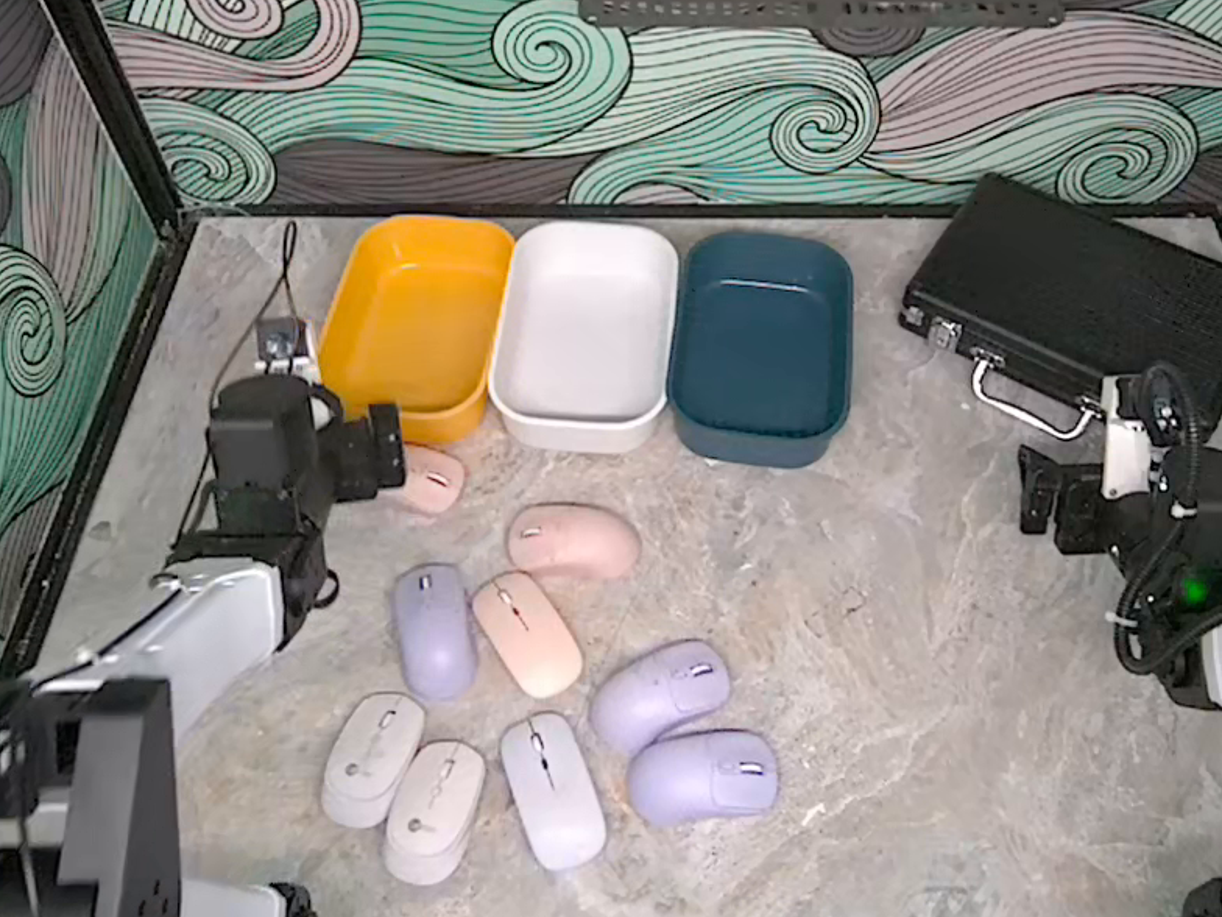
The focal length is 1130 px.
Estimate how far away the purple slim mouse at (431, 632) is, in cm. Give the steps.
True span ≈ 10.5 cm
Opposite edges: (431, 565), (431, 699)
Span in pixels = 699 - 565 = 134 px
Depth = focal length × true span / span in pixels = 1130 × 10.5 / 134 = 88.5 cm
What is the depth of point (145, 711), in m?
0.458
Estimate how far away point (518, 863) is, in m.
0.813
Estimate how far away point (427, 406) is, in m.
1.007
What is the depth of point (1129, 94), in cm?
118.1
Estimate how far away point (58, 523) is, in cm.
105.2
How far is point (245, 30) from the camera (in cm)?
111.1
